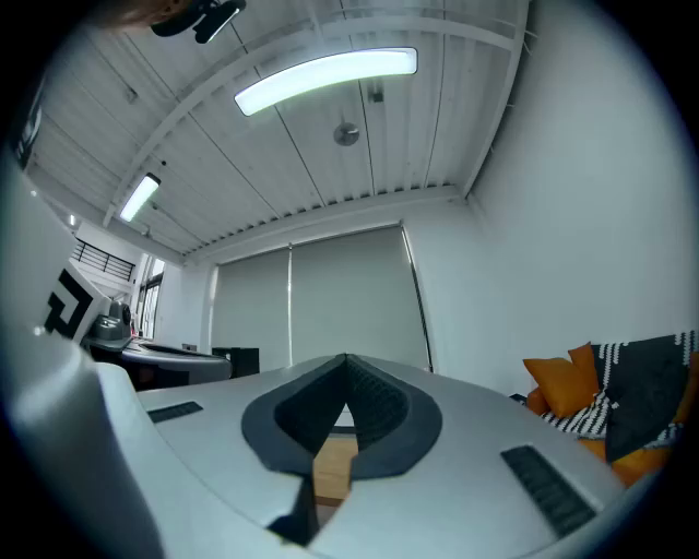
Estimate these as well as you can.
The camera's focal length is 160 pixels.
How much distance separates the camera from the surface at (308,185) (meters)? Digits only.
1.85
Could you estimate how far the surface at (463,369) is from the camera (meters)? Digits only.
1.38
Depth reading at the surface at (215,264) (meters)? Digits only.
2.69
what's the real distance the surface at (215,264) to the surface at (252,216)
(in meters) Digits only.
1.42
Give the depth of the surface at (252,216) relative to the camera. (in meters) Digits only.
2.20
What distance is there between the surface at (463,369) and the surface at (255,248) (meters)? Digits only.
3.29
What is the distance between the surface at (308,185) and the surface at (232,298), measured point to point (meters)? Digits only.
2.19
